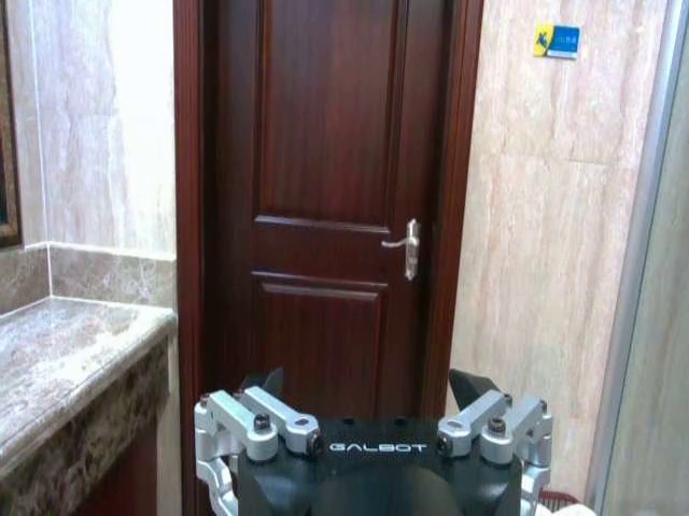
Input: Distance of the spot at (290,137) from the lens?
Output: 106.3 cm.
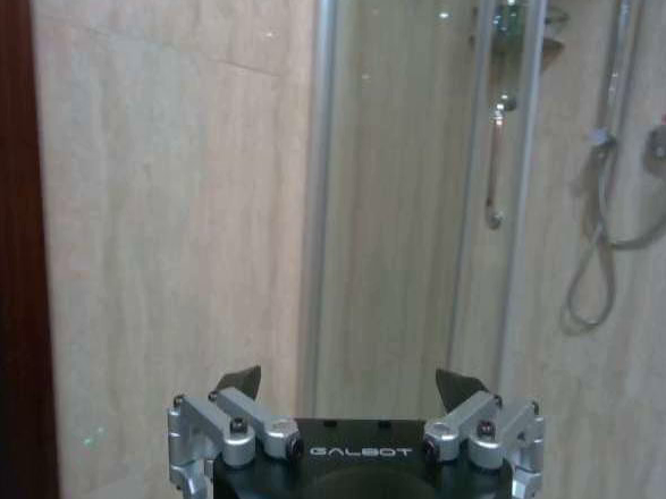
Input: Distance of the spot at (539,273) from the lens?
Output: 124.6 cm.
